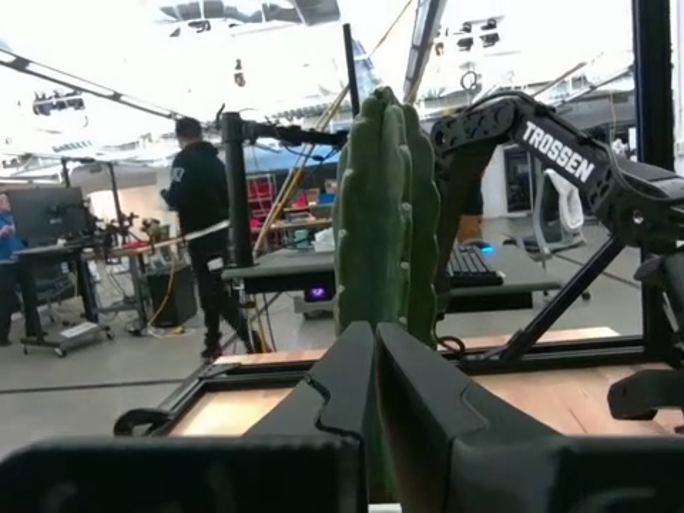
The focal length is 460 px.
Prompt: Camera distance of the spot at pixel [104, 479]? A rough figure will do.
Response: 3 centimetres.

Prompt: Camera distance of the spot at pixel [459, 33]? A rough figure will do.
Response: 470 centimetres.

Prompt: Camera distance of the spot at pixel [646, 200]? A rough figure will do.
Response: 38 centimetres.

